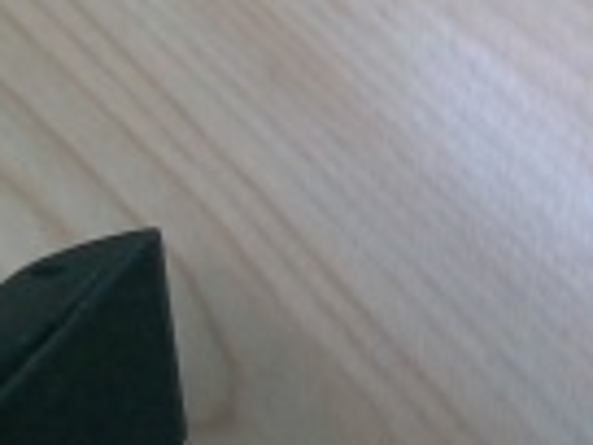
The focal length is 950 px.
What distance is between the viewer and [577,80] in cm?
11.8

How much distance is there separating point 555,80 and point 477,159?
0.02m

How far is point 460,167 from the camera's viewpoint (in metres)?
0.11

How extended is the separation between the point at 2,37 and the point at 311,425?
0.06 meters

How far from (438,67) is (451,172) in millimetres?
15

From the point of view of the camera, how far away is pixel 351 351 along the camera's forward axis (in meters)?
0.11

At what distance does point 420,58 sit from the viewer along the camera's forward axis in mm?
120

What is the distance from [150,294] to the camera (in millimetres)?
85

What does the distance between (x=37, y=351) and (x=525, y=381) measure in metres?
0.05

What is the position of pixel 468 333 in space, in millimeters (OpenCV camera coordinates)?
(19, 13, 106)

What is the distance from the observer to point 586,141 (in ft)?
0.38

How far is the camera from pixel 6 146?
0.12 meters

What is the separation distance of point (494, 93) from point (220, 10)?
1.43 inches

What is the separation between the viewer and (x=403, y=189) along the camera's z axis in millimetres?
114

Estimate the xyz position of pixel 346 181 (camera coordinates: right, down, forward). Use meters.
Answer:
(0.006, -0.005, 0.115)

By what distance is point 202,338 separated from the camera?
109mm

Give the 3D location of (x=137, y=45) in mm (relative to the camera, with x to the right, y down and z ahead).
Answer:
(-19, -22, 123)

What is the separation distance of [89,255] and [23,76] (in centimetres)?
4.6
